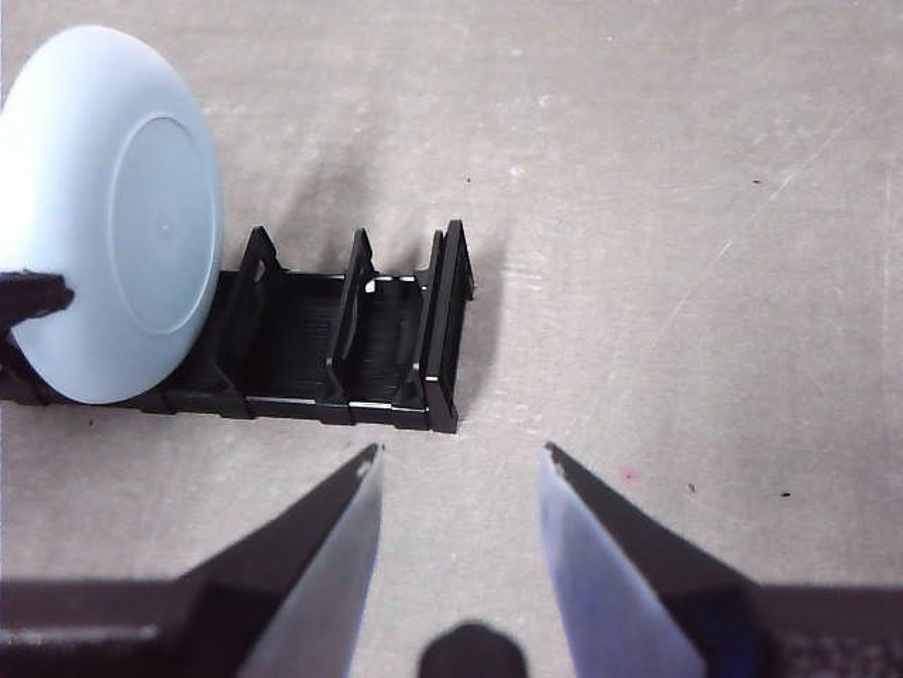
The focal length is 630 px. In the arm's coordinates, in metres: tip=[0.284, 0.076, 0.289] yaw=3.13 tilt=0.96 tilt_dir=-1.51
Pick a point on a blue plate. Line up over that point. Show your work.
Blue plate: at (120, 288)
Spot straight below the gripper: (506, 667)
Error right in the picture ≈ -0.182 m
Error up in the picture ≈ 0.150 m
Picture right, in the arm's axes = (cos(yaw), sin(yaw)) = (cos(3.13), sin(3.13)) = (-1.000, 0.012)
Picture up, in the arm's axes = (-sin(yaw), cos(yaw)) = (-0.012, -1.000)
Move = error right · picture right + error up · picture up = -0.182 · (-1.000, 0.012) + 0.150 · (-0.012, -1.000) = (0.180, -0.152) m
Target = tip + move = (0.284, 0.076) + (0.180, -0.152) = (0.464, -0.076) m
Distance to move = √(0.180² + (-0.152)²) = 0.236 m
Lined up to begin with (within 0.02 m)? 0.236 ≥ 0.02, so no
